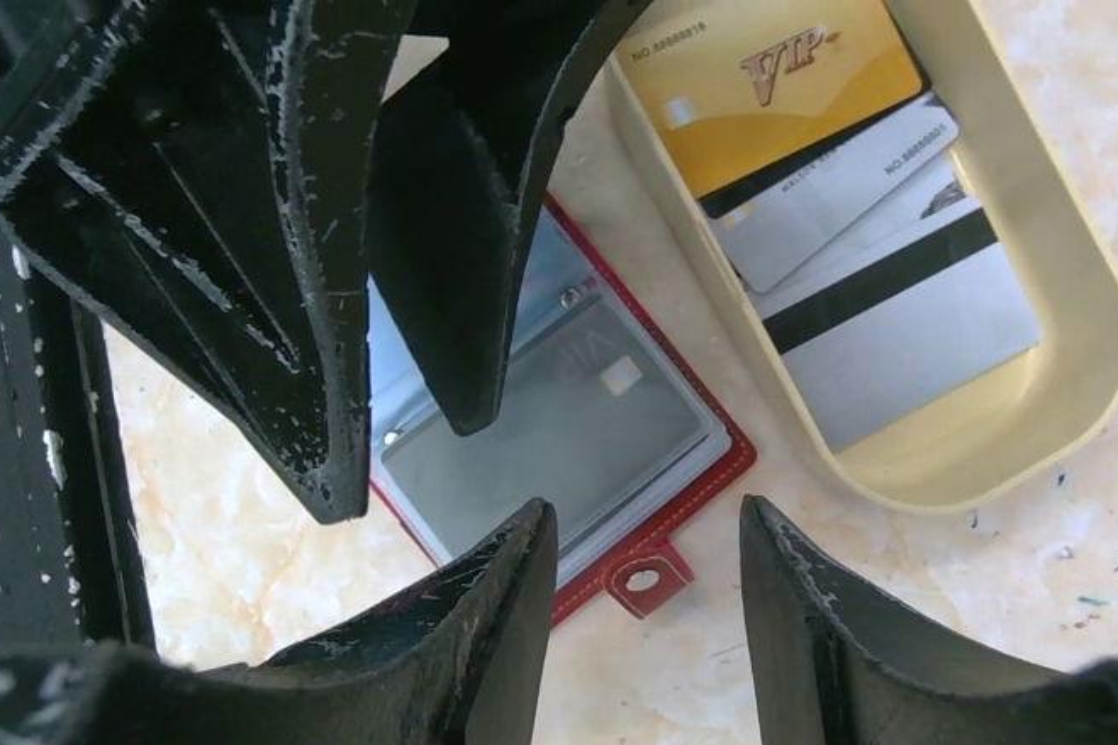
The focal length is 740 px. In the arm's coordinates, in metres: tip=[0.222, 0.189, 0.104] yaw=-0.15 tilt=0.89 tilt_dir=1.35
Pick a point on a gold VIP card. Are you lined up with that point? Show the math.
Gold VIP card: pixel (759, 75)
Going straight down, the gripper lands at: (628, 483)
Gap right in the image ≈ 0.040 m
Gap up in the image ≈ 0.127 m
Image right, in the arm's axes = (cos(yaw), sin(yaw)) = (cos(-0.15), sin(-0.15)) = (0.989, -0.149)
Image up, in the arm's axes = (-sin(yaw), cos(yaw)) = (0.149, 0.989)
Move = gap right × image right + gap up × image up = 0.040 × (0.989, -0.149) + 0.127 × (0.149, 0.989) = (0.058, 0.120) m
Goal = tip + move = (0.222, 0.189) + (0.058, 0.120) = (0.280, 0.309) m
Distance to move = √(0.058² + 0.120²) = 0.133 m
Lined up (within 0.02 m)? 0.133 ≥ 0.02, so no
